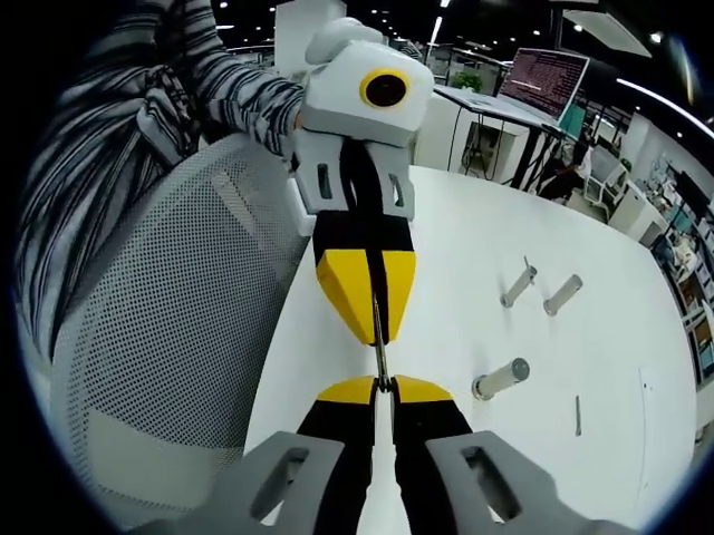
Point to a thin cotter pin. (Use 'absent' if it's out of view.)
(379, 340)

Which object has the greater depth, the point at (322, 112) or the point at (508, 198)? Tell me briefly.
Probably the point at (508, 198).

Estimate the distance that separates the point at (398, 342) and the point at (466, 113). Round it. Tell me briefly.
About 193 centimeters, straight-line.

